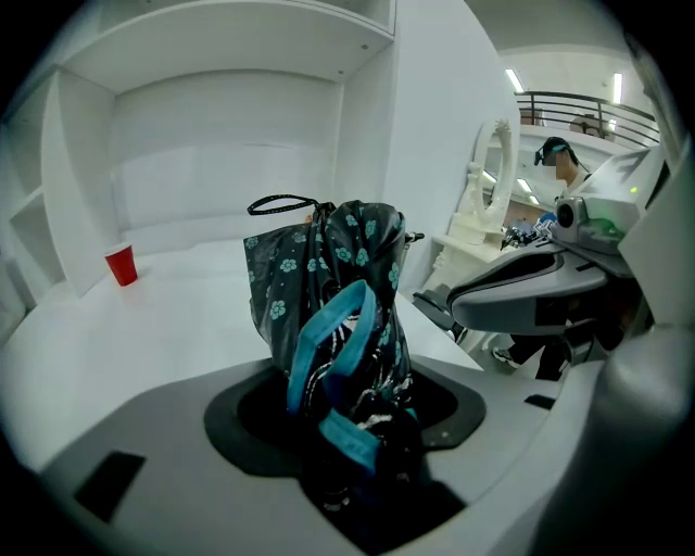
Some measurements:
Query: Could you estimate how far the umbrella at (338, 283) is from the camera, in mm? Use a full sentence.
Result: The camera sees the umbrella at (338, 283) at a depth of 86 millimetres.
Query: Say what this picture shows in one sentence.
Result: A dark bundle of floral fabric with a wrist loop, resembling a folded umbrella, is held up close to the camera in front of a white desk with shelves.
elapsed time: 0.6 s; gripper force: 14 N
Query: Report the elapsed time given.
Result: 0.6 s
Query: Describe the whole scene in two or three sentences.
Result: A fisheye view shows a dark, flower-patterned fabric bundle with bright blue-teal bands in front of a white desk and shelving unit, where a red cup stands on the left. On the right are an ornate white mirror frame, some grey and white robotic equipment and a person wearing a dark cap or headgear. A railing and ceiling lights are visible higher up in the background.
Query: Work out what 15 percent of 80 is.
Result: 15 percent of 80 is 12.
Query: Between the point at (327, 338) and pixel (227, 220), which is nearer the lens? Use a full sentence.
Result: Of pixel (227, 220) and the point at (327, 338), the camera is closer to the point at (327, 338).
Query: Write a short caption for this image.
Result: Floral fabric bundle by a white desk
